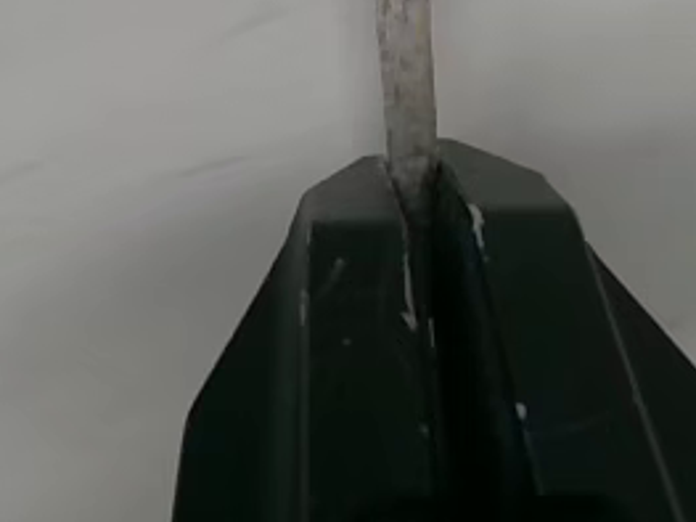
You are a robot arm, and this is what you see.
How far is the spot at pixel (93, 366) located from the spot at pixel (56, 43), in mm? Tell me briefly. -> 31mm or so.
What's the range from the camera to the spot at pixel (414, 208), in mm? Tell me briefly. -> 94mm from the camera.
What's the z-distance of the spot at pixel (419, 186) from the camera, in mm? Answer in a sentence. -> That's 95mm.
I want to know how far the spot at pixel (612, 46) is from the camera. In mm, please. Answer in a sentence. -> It's 105mm away.
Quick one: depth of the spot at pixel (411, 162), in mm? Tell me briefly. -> Close to 96mm.
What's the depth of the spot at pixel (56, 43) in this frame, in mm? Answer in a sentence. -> It's about 99mm away.
